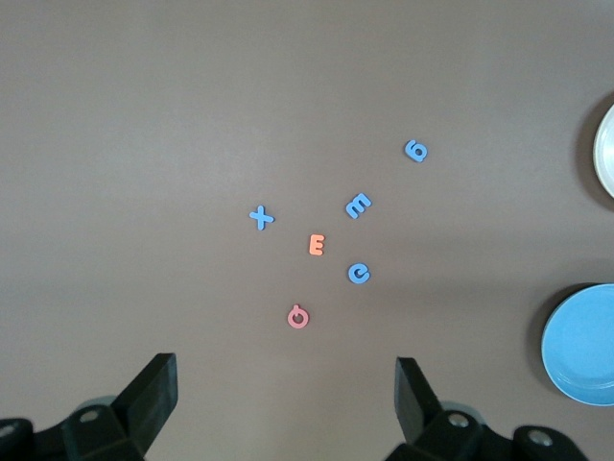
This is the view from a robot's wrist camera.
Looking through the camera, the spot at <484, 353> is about 61 centimeters away.
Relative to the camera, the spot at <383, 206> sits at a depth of 59 centimeters.
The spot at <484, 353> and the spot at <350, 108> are 45 centimeters apart.
